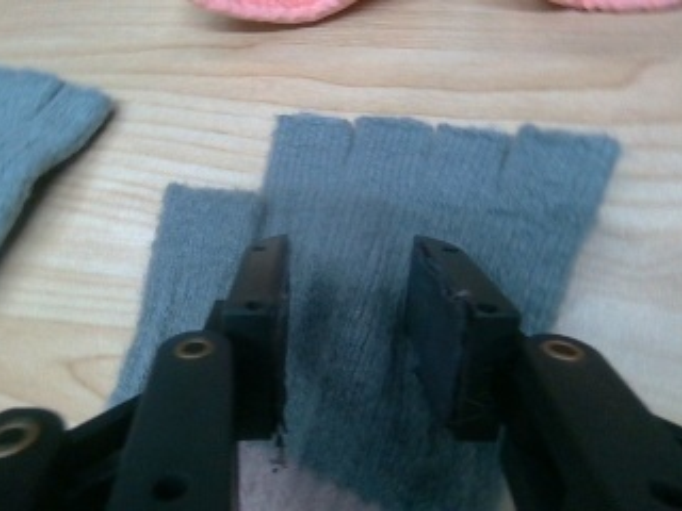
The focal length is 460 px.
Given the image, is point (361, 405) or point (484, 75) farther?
point (484, 75)

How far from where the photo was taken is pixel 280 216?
12.4 centimetres

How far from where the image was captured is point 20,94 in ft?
0.54

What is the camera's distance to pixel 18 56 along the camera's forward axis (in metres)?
0.19

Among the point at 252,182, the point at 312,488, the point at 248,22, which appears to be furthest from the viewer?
the point at 248,22

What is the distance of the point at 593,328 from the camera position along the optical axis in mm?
118

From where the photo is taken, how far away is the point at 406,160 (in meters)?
0.12

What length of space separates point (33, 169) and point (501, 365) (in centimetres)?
15.0

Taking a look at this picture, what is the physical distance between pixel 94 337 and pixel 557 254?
0.12 metres

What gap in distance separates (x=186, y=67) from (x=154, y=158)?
4.4 centimetres

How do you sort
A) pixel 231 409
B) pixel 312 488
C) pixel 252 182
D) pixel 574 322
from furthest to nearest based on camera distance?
1. pixel 252 182
2. pixel 574 322
3. pixel 312 488
4. pixel 231 409

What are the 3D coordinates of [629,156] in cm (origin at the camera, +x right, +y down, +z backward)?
(8.3, -2.9, -14.0)

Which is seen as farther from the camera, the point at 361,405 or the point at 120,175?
the point at 120,175

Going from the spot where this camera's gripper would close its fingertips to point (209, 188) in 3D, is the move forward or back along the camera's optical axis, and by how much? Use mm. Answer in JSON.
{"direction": "forward", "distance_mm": 34}

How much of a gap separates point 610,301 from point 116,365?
0.13 metres

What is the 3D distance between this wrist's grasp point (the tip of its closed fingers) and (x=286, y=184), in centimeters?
3.5

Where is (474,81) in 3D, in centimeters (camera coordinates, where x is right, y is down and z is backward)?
(4.4, -5.8, -15.7)

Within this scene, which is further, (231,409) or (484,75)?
(484,75)

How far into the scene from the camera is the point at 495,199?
0.11 m

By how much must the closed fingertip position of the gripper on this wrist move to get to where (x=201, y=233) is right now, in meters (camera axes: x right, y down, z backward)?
(-0.037, -0.012, -0.009)

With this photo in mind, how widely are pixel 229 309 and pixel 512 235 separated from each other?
6.6 cm

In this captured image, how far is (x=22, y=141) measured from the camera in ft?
0.49

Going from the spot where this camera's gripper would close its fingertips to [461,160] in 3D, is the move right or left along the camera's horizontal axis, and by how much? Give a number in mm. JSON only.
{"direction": "right", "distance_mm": 31}

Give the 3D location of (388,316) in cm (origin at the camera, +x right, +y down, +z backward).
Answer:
(1.0, 1.3, -10.1)

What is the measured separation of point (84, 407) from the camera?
117mm

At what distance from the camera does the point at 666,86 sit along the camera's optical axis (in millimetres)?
150

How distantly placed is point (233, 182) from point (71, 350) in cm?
6.9
